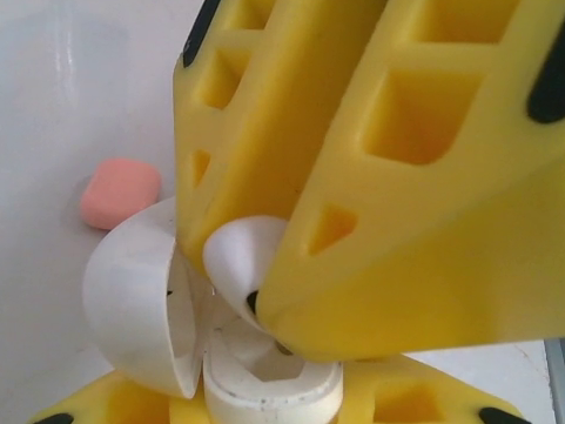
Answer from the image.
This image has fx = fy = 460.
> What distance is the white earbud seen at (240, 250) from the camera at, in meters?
0.059 meters, roughly.
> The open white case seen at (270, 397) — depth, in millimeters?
About 60 millimeters from the camera.
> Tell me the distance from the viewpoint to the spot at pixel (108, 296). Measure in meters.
0.061 meters.
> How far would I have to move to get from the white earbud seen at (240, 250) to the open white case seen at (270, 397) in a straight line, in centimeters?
1.9 centimeters or so.
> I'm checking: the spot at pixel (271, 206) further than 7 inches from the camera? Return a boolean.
False
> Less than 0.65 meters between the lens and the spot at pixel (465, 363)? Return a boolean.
True
